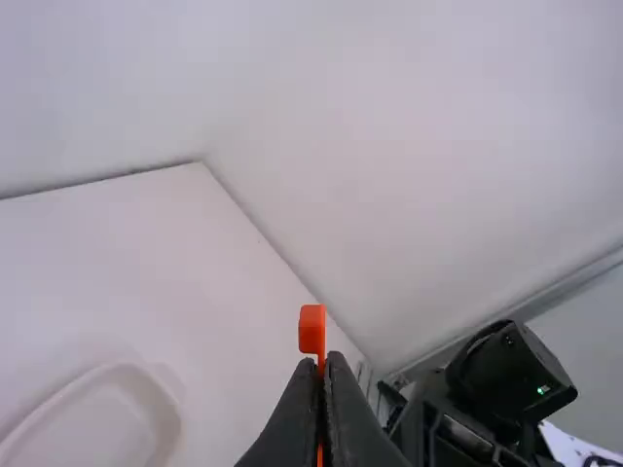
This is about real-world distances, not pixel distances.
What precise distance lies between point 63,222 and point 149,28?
0.311m

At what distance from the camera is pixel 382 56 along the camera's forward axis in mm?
831

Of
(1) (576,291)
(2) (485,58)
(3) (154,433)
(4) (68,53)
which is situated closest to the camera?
(4) (68,53)

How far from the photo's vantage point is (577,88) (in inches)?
30.06

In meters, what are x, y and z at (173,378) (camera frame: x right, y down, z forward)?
(-0.215, 0.208, 0.554)

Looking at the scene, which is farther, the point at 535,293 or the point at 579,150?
the point at 535,293

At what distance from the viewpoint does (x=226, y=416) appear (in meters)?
0.586

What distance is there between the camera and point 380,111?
2.842 feet

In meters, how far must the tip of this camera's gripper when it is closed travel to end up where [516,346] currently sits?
0.233

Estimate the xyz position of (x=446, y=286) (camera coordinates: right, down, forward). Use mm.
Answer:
(314, 123, 944)

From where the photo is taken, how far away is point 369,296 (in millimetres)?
1002

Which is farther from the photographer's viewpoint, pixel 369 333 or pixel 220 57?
pixel 369 333

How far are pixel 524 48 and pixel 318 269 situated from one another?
0.678 metres

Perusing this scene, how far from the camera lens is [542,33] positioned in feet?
2.469

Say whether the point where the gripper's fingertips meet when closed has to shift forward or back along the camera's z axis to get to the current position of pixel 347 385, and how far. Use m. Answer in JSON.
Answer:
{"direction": "back", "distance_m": 0.021}

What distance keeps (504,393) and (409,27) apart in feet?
2.527

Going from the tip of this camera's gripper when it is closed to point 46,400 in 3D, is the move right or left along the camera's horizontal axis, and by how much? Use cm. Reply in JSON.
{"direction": "left", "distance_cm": 30.3}

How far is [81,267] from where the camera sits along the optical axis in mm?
547

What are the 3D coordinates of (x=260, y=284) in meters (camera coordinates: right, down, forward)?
(-0.137, 0.109, 0.878)

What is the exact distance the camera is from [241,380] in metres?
0.656

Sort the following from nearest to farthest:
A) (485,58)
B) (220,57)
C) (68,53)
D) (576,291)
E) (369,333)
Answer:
(68,53) → (220,57) → (485,58) → (576,291) → (369,333)

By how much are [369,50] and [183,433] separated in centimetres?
80.1

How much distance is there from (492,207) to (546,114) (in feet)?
0.725

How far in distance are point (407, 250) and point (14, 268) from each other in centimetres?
76.4

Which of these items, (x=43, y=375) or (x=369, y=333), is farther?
(x=369, y=333)

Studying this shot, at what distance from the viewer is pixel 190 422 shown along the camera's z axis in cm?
53.2

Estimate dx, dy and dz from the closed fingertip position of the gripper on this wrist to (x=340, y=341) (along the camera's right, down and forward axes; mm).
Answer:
(53, 240, 901)
